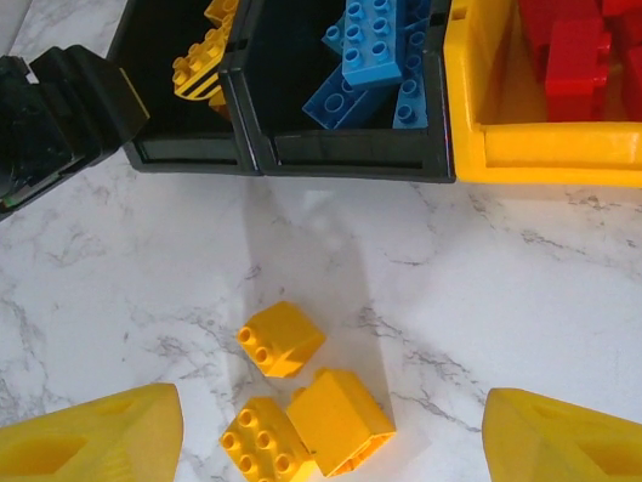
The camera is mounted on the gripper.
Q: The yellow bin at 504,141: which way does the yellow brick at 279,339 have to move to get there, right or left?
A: right
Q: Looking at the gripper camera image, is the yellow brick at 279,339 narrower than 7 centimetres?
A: Yes
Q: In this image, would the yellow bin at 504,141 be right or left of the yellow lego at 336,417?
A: right
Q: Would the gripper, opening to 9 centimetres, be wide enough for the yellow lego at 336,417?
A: Yes
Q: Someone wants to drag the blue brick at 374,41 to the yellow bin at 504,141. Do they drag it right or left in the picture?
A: right
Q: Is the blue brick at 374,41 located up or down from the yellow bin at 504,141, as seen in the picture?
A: up
